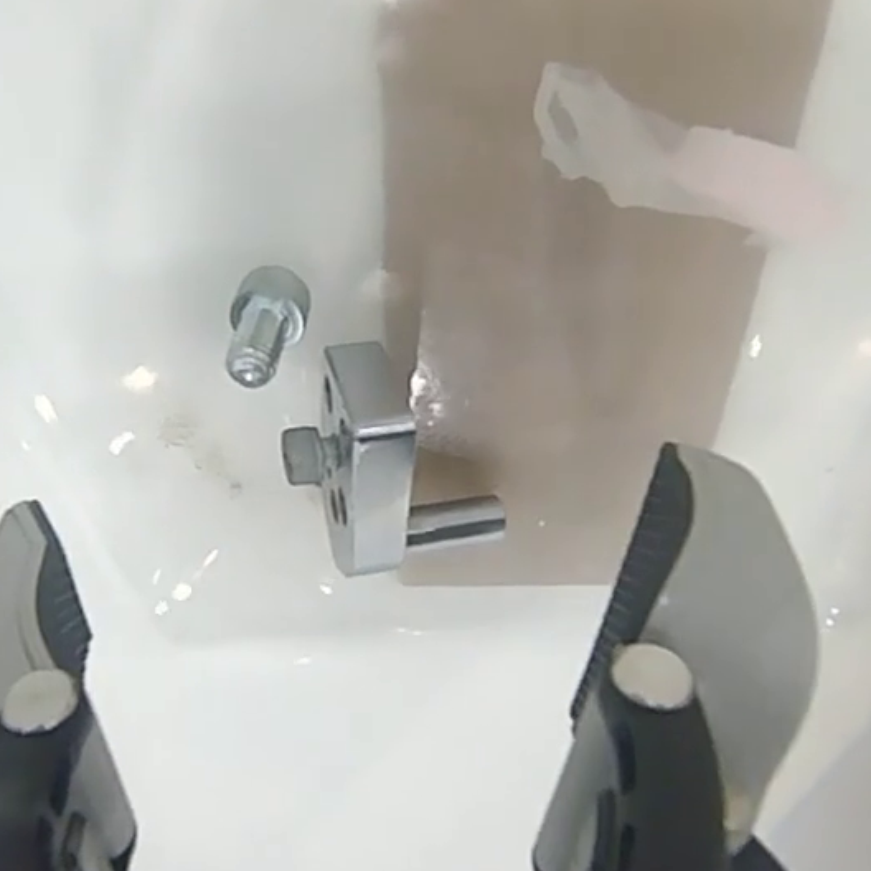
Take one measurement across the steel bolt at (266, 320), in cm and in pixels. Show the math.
Actual size ≈ 2.1 cm
Opposite edges: (235, 382), (291, 271)
Size in the image = √((291 - 235)² + (382 - 271)²) = 124 px
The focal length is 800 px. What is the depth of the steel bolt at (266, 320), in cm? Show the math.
Distance = focal length × actual size / size in the image = 800 × 2.1 / 124 = 13.5 cm
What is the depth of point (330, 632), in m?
0.197
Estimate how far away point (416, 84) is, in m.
0.110
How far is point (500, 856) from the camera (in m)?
0.282
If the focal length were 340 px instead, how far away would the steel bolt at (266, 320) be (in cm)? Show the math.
Distance = focal length × actual size / size in the image = 340 × 2.1 / 124 = 5.8 cm
